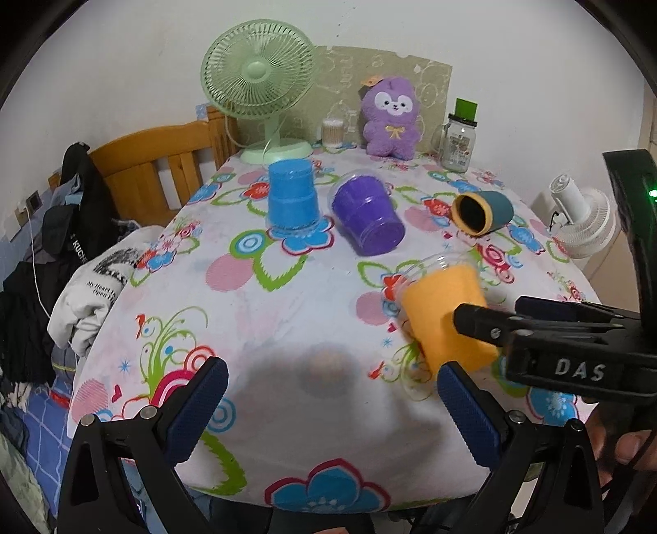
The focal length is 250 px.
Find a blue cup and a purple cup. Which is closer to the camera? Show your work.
Blue cup: pixel (292, 196), depth ≈ 27.3 cm
Purple cup: pixel (368, 216), depth ≈ 24.8 cm
Comparison: 24.8 < 27.3
Closer: purple cup
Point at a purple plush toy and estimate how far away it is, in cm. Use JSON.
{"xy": [392, 119], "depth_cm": 47.1}
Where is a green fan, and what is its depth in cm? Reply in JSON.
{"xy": [259, 86], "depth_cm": 33.1}
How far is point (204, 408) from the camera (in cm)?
8.1
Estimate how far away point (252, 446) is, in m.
0.140
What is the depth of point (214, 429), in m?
0.146
